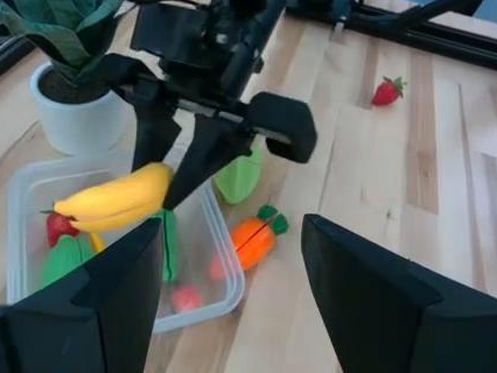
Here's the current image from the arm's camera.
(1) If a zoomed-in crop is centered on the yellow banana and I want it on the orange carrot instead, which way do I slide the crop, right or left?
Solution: right
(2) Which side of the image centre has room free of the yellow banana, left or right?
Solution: right
